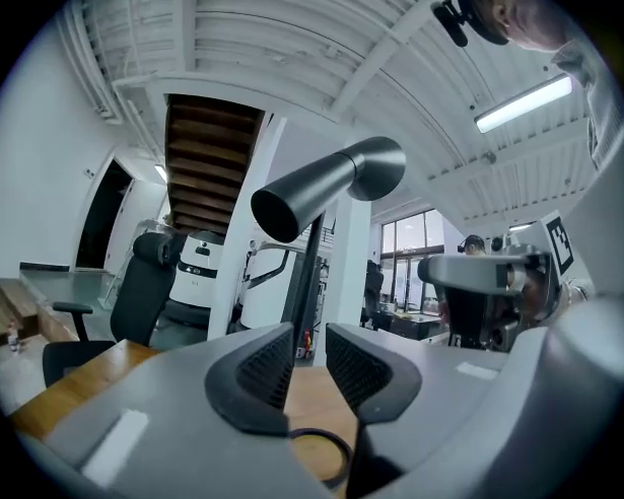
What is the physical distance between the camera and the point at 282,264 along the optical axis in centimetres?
138.6

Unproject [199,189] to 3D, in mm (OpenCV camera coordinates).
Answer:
(-1754, -947, 1981)

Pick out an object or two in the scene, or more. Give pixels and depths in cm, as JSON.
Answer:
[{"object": "stem", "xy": [309, 277], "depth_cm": 13.1}]

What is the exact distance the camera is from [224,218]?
246.3 cm

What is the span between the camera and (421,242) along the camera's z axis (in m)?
6.028

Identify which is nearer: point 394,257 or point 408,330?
point 408,330

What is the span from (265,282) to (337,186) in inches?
51.50

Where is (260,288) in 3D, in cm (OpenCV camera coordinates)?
(-46.4, 35.1, 130.9)

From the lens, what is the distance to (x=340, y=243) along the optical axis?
1.241m

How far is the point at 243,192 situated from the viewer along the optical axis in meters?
1.089

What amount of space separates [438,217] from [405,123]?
6055mm

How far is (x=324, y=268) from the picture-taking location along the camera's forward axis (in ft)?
5.304

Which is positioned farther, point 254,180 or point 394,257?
point 394,257

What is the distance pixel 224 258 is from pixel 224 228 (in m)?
1.991

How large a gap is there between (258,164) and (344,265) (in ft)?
3.593

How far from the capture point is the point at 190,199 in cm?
207.3

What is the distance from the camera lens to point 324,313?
121.6 cm

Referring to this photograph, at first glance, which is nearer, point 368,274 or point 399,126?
point 399,126
